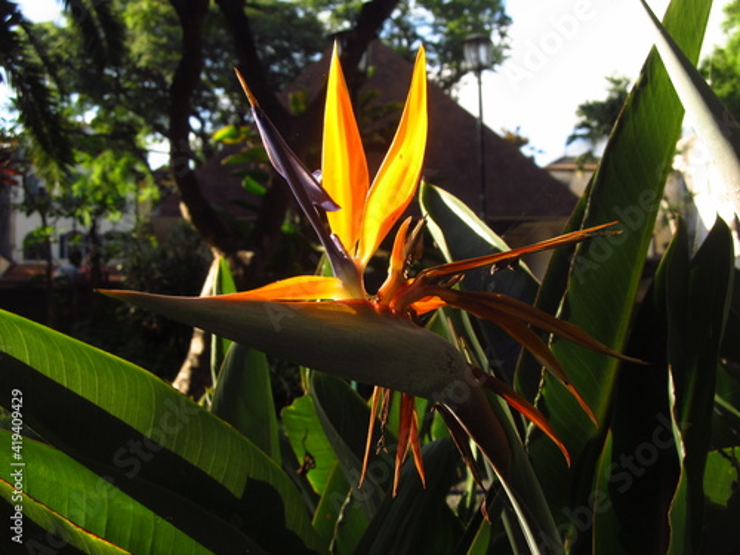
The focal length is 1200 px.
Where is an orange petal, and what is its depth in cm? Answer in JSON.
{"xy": [397, 167], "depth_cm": 51.7}
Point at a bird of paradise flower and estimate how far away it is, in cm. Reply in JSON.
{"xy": [401, 298], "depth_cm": 50.4}
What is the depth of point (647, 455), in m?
0.648
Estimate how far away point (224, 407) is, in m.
0.758
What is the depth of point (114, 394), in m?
0.599
